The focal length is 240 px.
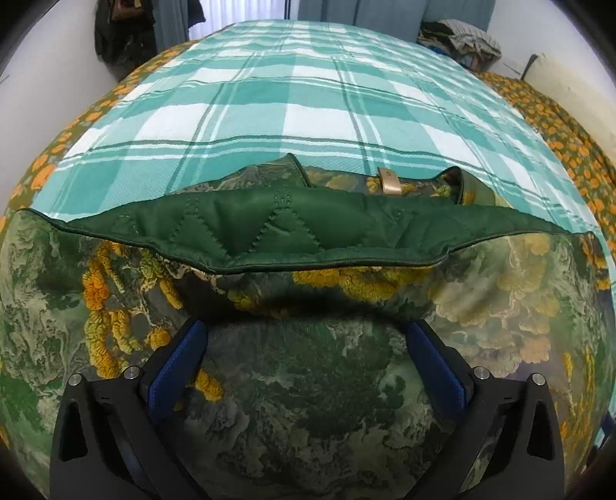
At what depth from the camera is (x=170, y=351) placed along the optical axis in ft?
0.26

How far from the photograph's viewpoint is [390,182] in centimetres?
15.5

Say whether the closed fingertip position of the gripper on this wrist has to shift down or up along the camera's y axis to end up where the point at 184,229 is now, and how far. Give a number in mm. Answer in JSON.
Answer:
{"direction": "up", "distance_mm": 48}

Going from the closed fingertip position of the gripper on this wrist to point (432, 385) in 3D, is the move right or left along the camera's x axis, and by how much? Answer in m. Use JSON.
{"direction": "right", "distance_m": 0.053}

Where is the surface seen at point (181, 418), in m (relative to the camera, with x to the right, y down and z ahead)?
(-0.058, 0.076, 0.080)

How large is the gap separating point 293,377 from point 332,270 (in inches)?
2.04

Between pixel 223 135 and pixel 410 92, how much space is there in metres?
0.34

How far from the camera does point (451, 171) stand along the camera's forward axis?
171 mm

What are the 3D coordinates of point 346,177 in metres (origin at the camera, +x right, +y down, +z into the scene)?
(0.028, -0.054, 0.158)

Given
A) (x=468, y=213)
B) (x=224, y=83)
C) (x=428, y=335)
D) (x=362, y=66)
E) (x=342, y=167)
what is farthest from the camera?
(x=362, y=66)

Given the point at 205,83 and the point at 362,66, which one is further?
the point at 362,66

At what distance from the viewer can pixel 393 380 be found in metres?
0.10

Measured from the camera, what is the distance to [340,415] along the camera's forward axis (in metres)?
0.09

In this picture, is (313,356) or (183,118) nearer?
(313,356)

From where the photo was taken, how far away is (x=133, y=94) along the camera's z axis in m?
0.28

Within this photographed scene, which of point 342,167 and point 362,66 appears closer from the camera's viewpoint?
point 342,167

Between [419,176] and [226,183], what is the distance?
17.1cm

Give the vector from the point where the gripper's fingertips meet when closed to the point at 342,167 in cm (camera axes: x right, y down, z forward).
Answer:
(3.3, -11.2, 6.6)

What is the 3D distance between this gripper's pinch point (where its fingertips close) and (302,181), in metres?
0.08

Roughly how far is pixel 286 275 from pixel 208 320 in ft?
0.16

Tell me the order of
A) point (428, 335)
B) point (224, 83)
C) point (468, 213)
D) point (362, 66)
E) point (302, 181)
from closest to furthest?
point (428, 335), point (468, 213), point (302, 181), point (224, 83), point (362, 66)

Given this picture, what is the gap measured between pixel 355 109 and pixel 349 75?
0.15 meters

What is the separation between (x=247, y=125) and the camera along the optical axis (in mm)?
218

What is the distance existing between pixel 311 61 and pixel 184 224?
0.44 meters

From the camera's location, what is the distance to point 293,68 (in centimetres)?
31.7

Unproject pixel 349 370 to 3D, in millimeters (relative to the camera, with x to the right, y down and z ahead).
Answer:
(20, 53, 99)

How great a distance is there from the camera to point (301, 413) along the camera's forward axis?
0.09 metres
